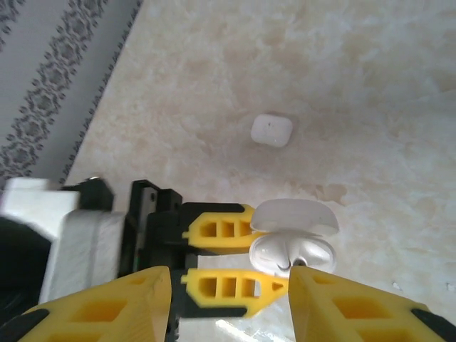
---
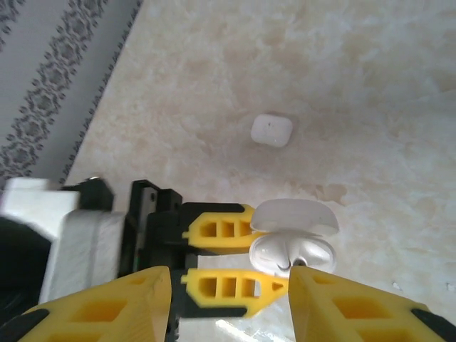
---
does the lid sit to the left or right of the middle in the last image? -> right
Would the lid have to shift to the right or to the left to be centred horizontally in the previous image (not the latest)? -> left
